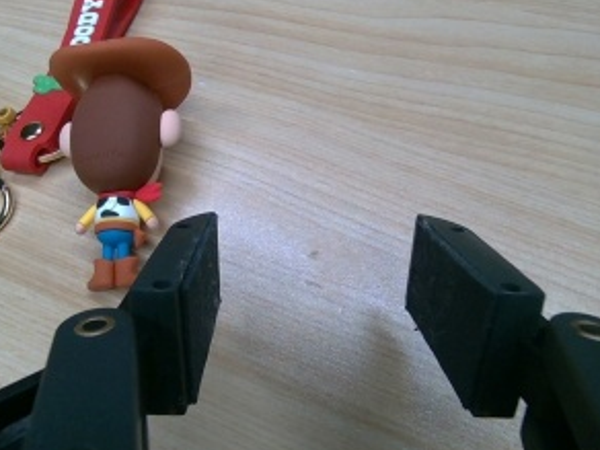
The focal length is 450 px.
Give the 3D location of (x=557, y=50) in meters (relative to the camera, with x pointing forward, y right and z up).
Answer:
(0.176, 0.099, 0.067)

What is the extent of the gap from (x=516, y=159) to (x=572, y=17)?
0.275 feet

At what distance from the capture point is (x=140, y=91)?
12.5cm

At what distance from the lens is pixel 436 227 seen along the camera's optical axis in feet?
0.302

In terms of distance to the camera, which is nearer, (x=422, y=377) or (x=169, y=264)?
(x=169, y=264)

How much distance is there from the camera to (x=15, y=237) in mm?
126

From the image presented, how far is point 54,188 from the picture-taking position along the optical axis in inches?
5.35

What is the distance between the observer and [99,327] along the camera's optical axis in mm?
65

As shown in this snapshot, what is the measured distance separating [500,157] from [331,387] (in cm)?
9.3

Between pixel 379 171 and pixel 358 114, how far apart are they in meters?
0.025

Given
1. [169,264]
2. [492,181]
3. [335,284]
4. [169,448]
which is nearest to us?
[169,264]

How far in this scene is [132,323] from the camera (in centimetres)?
6.5

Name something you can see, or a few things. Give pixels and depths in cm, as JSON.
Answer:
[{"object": "cowboy figure keychain", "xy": [118, 155], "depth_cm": 11.7}]

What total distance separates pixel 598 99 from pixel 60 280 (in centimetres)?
18.7

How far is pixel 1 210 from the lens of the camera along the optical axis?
5.14 inches

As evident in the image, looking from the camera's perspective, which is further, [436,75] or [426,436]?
[436,75]

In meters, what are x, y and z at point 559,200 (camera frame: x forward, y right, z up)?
(0.140, 0.080, 0.008)

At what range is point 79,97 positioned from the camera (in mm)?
133
